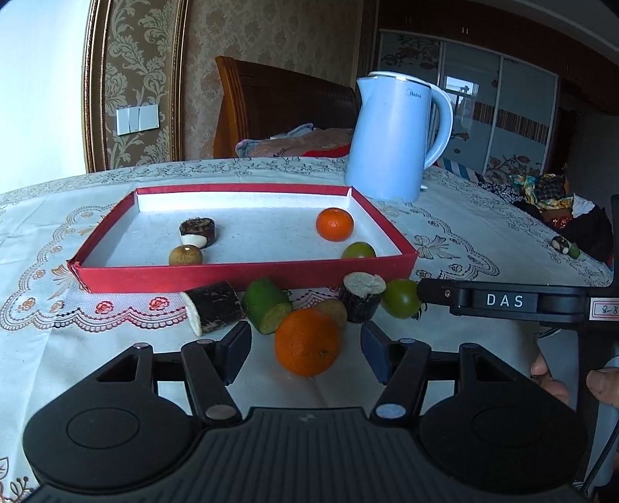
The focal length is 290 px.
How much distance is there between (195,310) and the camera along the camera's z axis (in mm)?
181

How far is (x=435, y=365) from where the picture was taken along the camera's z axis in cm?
8.9

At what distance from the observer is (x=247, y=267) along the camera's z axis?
225 mm

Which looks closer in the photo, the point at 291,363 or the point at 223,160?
the point at 291,363

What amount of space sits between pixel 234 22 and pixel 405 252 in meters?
1.396

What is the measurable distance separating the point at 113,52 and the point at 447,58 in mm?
3586

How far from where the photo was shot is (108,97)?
64.9cm

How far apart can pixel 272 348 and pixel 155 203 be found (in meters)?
0.281

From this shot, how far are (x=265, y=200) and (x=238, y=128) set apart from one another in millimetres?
928

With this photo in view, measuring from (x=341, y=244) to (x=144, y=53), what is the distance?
96.6 centimetres

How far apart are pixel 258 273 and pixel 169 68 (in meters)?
1.020

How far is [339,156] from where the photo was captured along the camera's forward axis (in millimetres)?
1366

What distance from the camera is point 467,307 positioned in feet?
0.526

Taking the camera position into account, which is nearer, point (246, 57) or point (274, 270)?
point (274, 270)

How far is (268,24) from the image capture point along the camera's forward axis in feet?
3.940

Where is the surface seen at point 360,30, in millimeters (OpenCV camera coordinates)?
(534, -2230, 2173)

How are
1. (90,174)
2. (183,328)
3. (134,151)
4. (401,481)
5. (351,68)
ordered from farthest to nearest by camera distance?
(351,68) → (134,151) → (90,174) → (183,328) → (401,481)

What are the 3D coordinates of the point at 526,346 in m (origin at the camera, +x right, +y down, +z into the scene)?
(0.206, 0.083, 0.204)

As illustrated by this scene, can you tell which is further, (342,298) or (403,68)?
(403,68)

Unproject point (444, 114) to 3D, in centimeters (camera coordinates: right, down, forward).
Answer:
(27.5, -28.3, 47.7)

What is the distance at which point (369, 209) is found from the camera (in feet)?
1.202

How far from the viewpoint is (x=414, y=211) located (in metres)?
0.461

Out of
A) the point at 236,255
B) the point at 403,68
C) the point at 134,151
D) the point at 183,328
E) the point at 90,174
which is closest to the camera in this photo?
the point at 183,328
